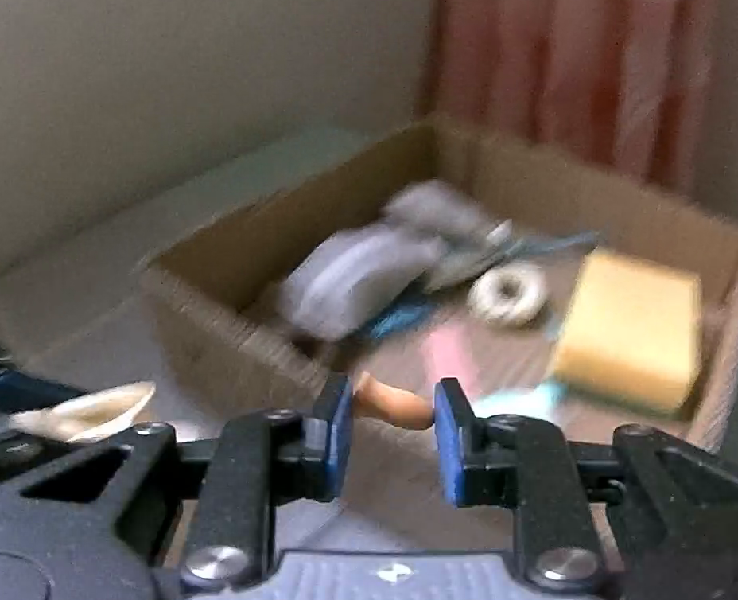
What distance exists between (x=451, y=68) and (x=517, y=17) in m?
0.119

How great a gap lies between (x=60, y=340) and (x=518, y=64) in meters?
0.596

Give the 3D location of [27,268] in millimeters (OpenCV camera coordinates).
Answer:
(-256, -19, 390)

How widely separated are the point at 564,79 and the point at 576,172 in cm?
34.9

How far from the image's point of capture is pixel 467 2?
26.35 inches

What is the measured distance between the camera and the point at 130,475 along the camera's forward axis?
77 mm

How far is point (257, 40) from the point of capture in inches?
19.89

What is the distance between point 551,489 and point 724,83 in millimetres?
1049

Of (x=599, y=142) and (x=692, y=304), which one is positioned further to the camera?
(x=599, y=142)

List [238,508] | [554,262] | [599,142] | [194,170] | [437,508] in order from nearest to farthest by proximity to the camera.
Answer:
[238,508] → [437,508] → [554,262] → [194,170] → [599,142]

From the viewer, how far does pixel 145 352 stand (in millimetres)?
333

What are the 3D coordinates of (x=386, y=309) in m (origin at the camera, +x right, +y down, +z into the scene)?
(0.010, 0.006, 0.327)

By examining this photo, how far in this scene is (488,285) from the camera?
0.343 metres

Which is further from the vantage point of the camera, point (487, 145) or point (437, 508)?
point (487, 145)

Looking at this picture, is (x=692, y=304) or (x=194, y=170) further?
(x=194, y=170)

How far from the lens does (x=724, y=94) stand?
0.856 metres

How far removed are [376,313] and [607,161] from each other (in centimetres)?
51.2

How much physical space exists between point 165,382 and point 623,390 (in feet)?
0.797

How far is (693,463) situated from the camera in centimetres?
7.9

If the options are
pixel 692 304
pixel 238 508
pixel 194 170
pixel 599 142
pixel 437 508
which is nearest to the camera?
pixel 238 508

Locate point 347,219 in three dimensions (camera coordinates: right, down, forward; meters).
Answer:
(-0.014, -0.053, 0.390)

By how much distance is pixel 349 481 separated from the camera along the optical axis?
0.244m

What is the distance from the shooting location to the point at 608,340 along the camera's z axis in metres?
0.273
